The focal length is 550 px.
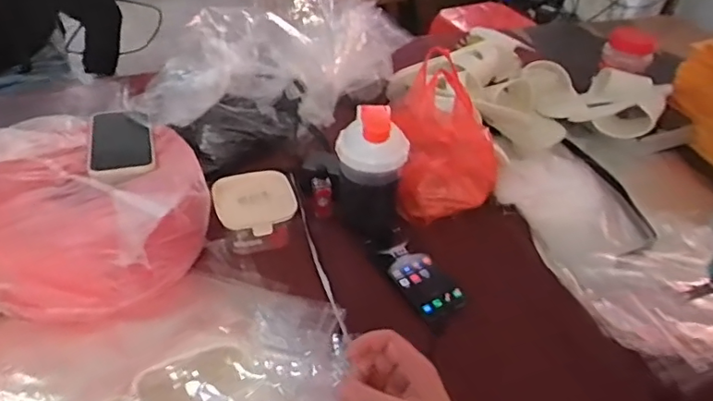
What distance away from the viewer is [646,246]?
91.1cm

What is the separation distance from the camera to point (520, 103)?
1.298m

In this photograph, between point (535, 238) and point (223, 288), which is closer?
point (223, 288)

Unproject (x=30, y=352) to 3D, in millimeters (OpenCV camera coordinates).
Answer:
(-375, 175, 635)

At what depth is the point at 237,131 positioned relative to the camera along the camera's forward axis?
935mm

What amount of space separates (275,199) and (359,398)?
0.407m

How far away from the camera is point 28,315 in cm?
65.9

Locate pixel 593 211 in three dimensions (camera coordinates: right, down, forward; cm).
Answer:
(41.1, 1.8, 95.8)

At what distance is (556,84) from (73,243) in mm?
1013

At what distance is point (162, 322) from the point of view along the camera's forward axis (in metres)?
0.671

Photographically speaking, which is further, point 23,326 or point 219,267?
point 219,267

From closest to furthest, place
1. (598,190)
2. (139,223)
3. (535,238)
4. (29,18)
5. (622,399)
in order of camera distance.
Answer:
(139,223) < (622,399) < (535,238) < (598,190) < (29,18)

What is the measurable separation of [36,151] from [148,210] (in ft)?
0.705

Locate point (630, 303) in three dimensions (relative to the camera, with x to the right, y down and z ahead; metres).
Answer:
(0.383, 0.144, 0.772)

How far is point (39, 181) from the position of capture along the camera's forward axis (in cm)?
70.2

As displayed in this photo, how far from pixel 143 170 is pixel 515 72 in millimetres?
913

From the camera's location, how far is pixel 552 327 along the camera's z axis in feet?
2.460

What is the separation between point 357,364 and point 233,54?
595mm

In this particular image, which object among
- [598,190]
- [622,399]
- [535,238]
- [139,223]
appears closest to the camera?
[139,223]

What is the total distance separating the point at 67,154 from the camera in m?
0.749

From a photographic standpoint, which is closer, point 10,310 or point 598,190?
point 10,310

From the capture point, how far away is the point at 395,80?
3.798 feet

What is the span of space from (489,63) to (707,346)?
2.362 feet
